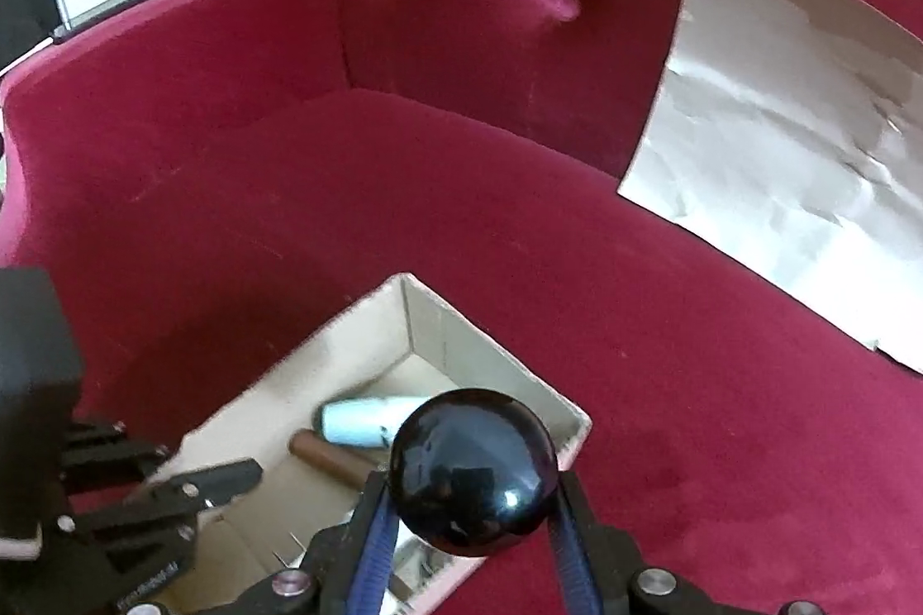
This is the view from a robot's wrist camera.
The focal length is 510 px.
Prompt: Work out how far the cardboard box @ x=398, y=342 is from the camera's viewpoint. Answer in centimeters. Answer in a sentence.
Response: As far as I can tell, the cardboard box @ x=398, y=342 is 28.7 cm from the camera.

Prompt: How far into the scene is the glossy black ball @ x=472, y=473, counting from the camera (centimeters)? Answer in a sentence.
Response: The camera is separated from the glossy black ball @ x=472, y=473 by 9.6 cm.

Prompt: In the actual world, the seat cushion @ x=774, y=461 is how far from the glossy black ball @ x=472, y=473 (centimeters)? Answer in a sentence.
Response: Going straight from the seat cushion @ x=774, y=461 to the glossy black ball @ x=472, y=473 covers 24.4 cm.

Prompt: Please check if the glossy black ball @ x=472, y=473's width goes beyond 8 cm. Reply YES or NO.
Response: NO

